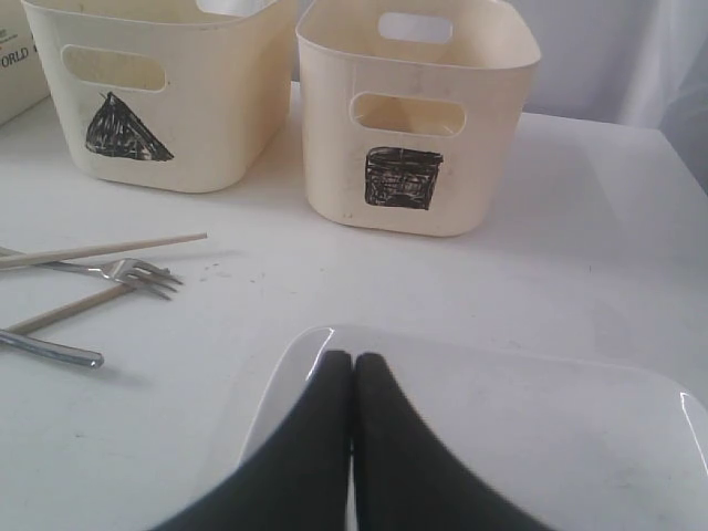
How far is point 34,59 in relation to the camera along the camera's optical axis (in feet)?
1.969

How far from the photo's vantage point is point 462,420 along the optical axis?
0.314m

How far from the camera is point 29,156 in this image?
1.768 ft

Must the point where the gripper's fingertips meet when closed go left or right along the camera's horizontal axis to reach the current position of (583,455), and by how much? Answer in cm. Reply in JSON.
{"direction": "right", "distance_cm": 12.7}

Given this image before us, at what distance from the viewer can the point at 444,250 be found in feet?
1.474

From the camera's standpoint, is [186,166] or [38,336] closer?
[38,336]

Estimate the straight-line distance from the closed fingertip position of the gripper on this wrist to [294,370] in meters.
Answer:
0.223

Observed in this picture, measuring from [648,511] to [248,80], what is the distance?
406 mm

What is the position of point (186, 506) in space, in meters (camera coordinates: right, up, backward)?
(-0.080, -0.129, -0.266)

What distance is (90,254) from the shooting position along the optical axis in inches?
16.21

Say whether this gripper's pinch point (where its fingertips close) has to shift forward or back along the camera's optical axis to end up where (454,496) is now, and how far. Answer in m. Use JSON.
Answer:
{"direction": "back", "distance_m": 0.054}

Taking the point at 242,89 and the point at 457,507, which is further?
the point at 242,89

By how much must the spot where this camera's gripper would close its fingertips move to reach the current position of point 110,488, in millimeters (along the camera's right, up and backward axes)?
(-119, -90, -151)

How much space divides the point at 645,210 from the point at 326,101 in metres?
0.329

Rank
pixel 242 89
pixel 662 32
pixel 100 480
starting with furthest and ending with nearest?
pixel 662 32, pixel 242 89, pixel 100 480

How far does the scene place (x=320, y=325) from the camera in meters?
0.370

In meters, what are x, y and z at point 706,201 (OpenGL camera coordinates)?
(0.347, 0.038, -0.541)

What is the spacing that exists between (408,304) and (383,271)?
0.041 metres

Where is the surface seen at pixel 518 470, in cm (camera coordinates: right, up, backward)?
(8.8, -12.2, -29.1)

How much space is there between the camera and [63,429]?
0.971 feet

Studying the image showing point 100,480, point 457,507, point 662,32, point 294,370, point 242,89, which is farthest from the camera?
point 662,32

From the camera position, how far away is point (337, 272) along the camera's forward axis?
1.374 feet

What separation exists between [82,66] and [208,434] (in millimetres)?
321

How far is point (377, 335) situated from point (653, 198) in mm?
345

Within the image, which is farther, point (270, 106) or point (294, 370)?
point (270, 106)

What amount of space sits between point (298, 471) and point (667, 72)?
765mm

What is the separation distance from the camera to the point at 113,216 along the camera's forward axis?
1.517 ft
